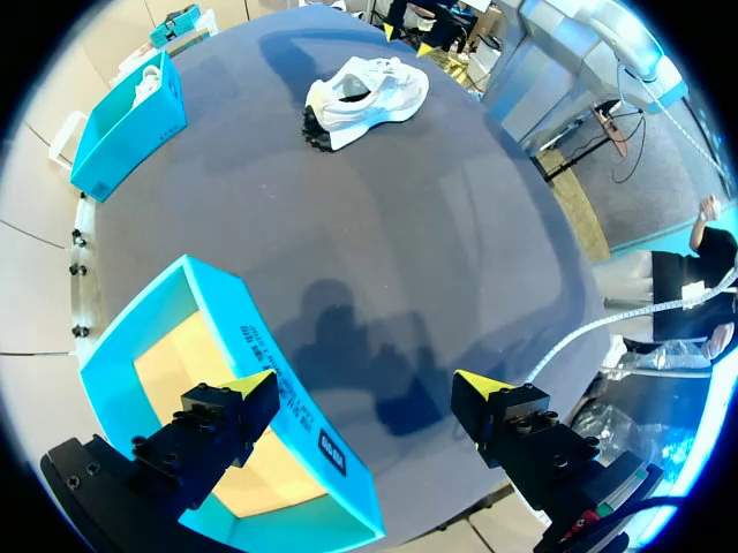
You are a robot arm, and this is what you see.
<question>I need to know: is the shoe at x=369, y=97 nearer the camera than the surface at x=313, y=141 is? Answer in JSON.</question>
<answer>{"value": true}</answer>
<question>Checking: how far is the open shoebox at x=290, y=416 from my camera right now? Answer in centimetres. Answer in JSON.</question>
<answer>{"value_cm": 21.0}</answer>
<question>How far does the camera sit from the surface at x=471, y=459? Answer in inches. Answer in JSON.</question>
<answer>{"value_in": 12.6}</answer>
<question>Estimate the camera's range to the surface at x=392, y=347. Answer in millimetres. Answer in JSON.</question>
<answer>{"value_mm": 334}</answer>
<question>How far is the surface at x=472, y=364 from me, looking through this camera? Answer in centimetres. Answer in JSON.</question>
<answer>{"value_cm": 34.3}</answer>
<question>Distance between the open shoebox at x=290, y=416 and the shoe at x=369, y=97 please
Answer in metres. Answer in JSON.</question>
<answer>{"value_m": 0.436}</answer>
